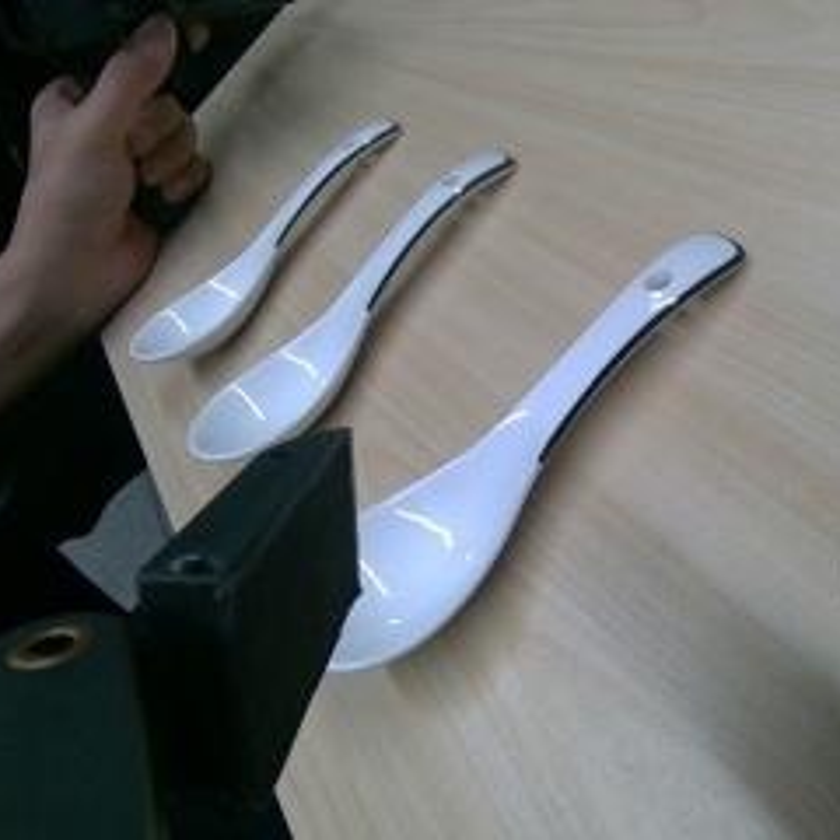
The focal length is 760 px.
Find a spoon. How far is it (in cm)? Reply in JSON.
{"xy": [197, 323], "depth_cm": 28.6}
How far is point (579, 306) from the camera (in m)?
0.200
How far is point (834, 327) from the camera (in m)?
0.155
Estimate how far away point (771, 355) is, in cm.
16.1
